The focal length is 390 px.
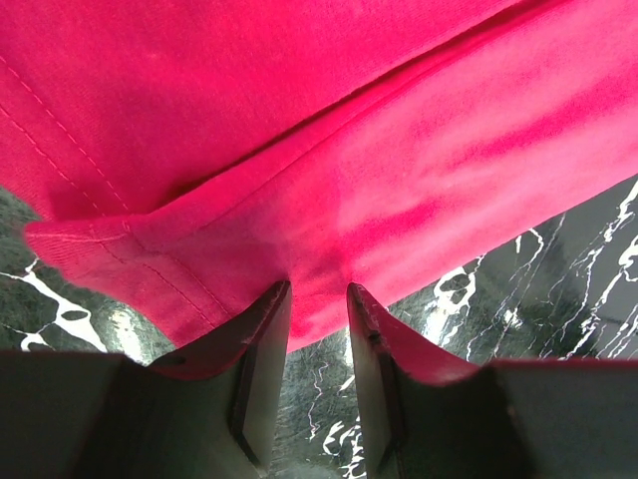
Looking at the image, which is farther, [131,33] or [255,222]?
[255,222]

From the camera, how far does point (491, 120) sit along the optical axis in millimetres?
129

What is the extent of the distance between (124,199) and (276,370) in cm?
6.6

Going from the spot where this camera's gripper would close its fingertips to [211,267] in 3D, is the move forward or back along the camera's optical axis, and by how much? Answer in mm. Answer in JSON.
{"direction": "back", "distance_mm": 18}

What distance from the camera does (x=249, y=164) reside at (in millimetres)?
112

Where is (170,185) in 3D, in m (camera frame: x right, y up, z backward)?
(-0.043, 0.017, -0.111)

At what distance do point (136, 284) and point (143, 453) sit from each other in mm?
98

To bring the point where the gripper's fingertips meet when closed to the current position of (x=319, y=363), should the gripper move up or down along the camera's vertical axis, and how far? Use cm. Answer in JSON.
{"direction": "down", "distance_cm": 3.9}

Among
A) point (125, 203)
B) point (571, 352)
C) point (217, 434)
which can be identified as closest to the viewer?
point (217, 434)

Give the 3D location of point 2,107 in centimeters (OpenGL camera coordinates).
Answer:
(-7.4, 3.2, -8.9)

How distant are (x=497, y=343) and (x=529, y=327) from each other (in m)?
0.023

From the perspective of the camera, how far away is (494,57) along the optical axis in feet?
0.377

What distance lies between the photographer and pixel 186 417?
1.92 inches

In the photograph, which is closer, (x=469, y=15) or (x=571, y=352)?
(x=469, y=15)

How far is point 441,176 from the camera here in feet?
0.443

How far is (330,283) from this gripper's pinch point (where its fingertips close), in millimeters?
7

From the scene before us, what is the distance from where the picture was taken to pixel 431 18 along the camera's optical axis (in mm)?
101

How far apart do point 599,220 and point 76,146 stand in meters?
0.230

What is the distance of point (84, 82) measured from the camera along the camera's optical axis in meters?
0.091

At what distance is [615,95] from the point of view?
136 millimetres

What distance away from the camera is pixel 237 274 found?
0.136 m

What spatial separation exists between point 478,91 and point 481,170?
0.029m

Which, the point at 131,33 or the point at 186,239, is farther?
the point at 186,239

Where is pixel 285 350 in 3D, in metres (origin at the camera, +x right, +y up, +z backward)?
(-0.012, -0.038, -0.136)

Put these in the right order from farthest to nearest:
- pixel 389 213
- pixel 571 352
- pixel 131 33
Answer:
pixel 571 352 > pixel 389 213 > pixel 131 33

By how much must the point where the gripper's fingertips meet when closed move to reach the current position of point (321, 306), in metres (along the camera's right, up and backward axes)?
(0.002, -0.006, -0.008)

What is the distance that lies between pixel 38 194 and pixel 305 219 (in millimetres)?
75
